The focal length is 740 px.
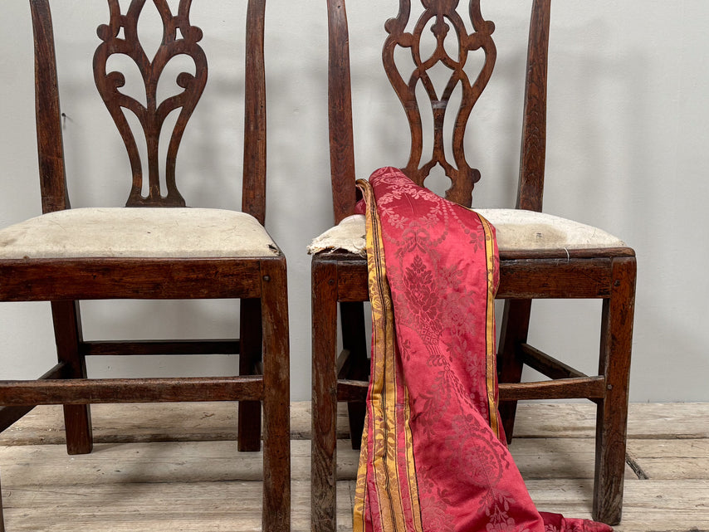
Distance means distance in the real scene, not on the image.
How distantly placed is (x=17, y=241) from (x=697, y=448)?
4.71ft

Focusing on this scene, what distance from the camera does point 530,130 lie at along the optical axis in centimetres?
151

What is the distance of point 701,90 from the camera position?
1811 millimetres

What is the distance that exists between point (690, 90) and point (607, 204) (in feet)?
1.08

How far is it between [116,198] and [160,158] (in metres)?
0.15

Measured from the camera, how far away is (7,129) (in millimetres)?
1718

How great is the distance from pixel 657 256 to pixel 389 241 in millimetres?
1000

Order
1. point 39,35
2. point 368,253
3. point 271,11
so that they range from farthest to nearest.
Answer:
point 271,11 → point 39,35 → point 368,253

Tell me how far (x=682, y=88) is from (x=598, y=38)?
0.79 feet

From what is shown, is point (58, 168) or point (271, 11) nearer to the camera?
point (58, 168)

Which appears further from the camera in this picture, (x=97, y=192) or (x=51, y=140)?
(x=97, y=192)

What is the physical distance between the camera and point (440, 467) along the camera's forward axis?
112cm

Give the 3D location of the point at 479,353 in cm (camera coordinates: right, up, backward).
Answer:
(20, -14, -118)

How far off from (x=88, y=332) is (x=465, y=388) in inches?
41.9

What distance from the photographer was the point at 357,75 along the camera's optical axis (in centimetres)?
175

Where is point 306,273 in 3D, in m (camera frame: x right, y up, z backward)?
(-0.12, -0.02, -1.84)

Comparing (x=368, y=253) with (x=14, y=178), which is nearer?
(x=368, y=253)

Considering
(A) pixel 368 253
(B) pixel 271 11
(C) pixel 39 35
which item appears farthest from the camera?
(B) pixel 271 11

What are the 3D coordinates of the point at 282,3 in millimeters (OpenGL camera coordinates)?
(-168, 611, -1712)

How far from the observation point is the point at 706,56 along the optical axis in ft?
5.89

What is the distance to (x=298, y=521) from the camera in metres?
1.30

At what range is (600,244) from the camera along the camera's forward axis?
1.24 m

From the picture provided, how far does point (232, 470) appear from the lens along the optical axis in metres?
1.49
